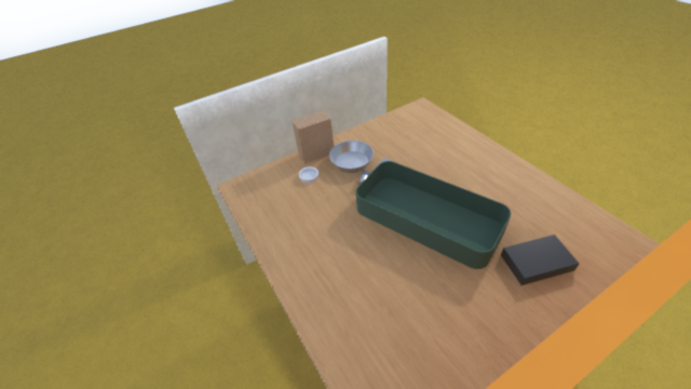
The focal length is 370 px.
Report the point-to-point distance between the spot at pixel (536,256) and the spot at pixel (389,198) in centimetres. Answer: Roughly 39 centimeters.
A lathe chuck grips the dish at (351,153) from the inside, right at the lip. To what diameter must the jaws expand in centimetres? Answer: Roughly 14 centimeters.
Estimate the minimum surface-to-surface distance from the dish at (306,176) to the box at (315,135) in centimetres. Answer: Roughly 4 centimeters.
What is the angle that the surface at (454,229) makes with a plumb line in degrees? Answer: Roughly 90 deg.
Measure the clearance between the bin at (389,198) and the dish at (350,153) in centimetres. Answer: Roughly 6 centimeters.
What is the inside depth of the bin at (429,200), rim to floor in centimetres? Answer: Roughly 6 centimeters.
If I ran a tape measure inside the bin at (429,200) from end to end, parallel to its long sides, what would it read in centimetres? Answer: Roughly 37 centimeters.
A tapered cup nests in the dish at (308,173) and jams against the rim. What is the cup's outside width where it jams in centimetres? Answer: Roughly 5 centimeters.
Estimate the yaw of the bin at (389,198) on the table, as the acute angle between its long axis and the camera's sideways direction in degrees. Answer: Roughly 36 deg.
